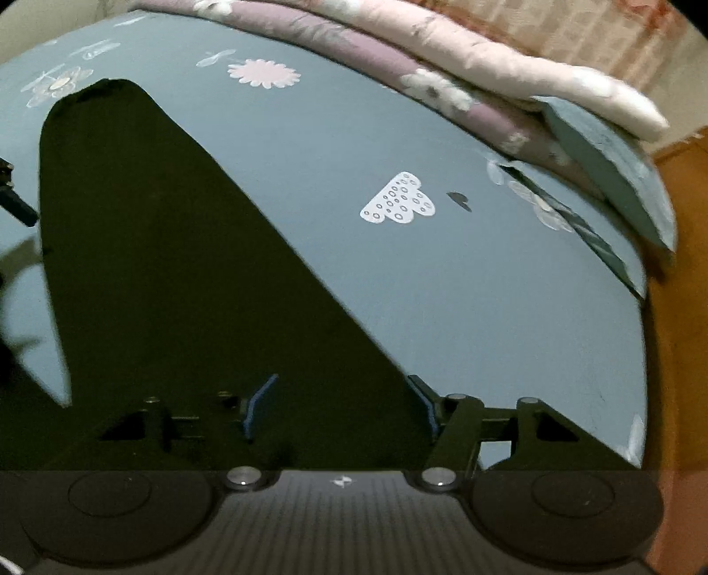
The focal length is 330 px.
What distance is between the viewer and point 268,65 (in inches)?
20.98

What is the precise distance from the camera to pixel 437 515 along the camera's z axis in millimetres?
49

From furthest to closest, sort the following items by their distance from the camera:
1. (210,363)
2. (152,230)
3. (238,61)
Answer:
1. (238,61)
2. (152,230)
3. (210,363)

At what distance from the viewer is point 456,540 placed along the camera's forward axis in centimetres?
4.3

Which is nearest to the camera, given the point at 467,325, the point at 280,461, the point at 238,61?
the point at 280,461

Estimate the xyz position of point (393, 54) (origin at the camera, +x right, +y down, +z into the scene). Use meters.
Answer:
(0.109, -0.566, 0.582)

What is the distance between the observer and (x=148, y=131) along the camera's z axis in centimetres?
33.6

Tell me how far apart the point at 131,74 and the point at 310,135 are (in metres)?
0.414

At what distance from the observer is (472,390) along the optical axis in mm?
284

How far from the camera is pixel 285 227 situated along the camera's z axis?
31.7cm

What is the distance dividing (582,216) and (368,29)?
0.632 metres

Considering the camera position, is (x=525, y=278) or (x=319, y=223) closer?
(x=319, y=223)

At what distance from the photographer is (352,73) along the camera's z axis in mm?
621

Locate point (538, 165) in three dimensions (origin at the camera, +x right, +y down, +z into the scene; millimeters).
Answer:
(414, -298, 572)

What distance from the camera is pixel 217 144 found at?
0.358 metres

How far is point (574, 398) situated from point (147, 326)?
1.480ft

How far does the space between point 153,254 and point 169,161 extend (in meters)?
0.140

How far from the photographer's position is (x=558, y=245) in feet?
1.576

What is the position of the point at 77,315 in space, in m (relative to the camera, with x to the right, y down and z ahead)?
(-0.219, 0.009, 0.205)

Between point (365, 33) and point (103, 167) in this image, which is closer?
point (103, 167)

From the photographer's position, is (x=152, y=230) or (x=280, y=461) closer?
(x=280, y=461)

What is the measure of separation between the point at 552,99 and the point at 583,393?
1.702ft

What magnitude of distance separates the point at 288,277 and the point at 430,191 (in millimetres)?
258
